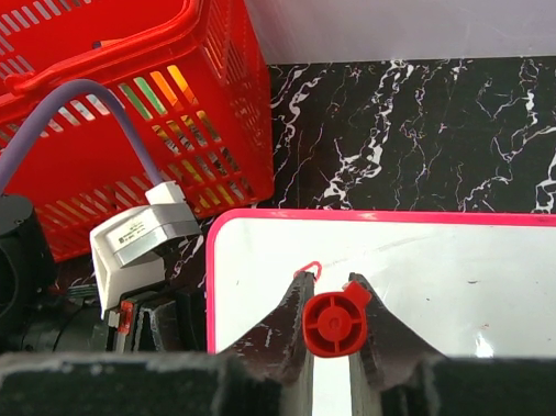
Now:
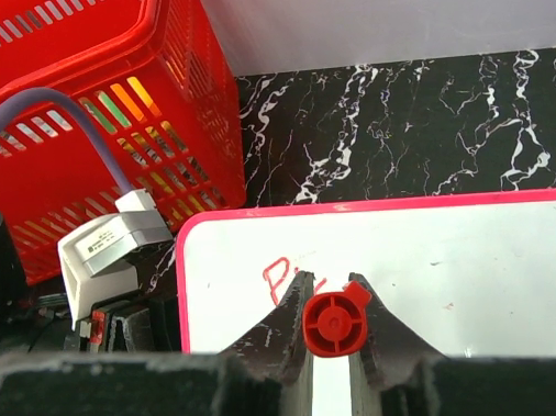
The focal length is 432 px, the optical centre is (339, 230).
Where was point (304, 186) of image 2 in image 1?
[333, 181]
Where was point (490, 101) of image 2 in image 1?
[529, 107]
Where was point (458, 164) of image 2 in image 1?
[493, 170]
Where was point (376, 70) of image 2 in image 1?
[412, 67]
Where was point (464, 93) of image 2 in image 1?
[502, 97]
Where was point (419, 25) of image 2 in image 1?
[460, 23]
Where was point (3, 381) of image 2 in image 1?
on the gripper
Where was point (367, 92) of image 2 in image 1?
[401, 89]
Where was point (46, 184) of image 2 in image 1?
[80, 167]
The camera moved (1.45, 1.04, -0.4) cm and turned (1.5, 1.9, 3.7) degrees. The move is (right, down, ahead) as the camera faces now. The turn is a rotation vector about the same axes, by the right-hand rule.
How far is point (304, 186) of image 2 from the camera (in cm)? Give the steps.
In image 1: (333, 181)
Lens distortion: small
With the camera's turn undone = (333, 181) rotated by (-1.5, -1.9, -3.7) degrees = (316, 193)
Disparity in x = 316 - 304 = 12 px
Pixels from centre = 316 - 339 = -23 px
Depth = (focal length * move right - pixels from centre * move ahead) / disparity = (432 * 1.45 - (-23) * (-0.4)) / 12 = (626.4 - 9.2) / 12 = 617.2 / 12 = 51.4 cm
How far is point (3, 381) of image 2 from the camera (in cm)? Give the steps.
In image 1: it moves with the camera, so can't triangulate
Depth: about 3.3 cm
